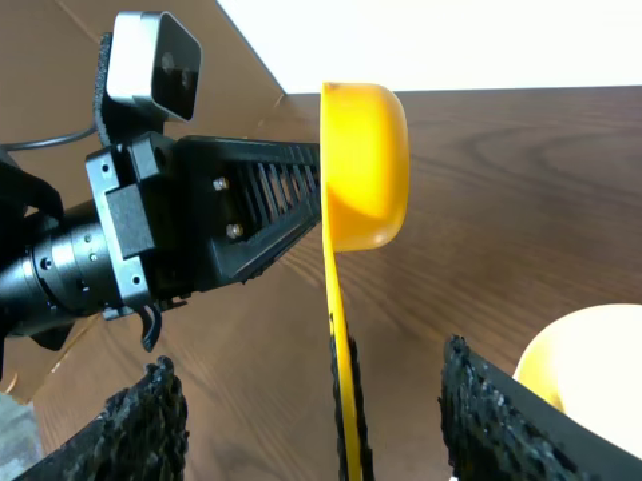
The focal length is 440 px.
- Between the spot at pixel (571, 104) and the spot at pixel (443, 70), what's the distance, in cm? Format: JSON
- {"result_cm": 18.1}
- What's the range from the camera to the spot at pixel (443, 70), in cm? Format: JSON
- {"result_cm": 61.1}
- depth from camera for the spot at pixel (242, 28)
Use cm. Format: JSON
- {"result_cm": 83.9}
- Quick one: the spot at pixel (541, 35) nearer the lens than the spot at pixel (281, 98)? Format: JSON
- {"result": true}
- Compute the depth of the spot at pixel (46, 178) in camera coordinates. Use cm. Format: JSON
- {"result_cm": 71.5}
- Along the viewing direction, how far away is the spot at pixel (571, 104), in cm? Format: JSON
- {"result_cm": 49.5}
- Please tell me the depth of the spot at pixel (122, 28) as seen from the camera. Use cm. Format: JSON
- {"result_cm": 18.5}
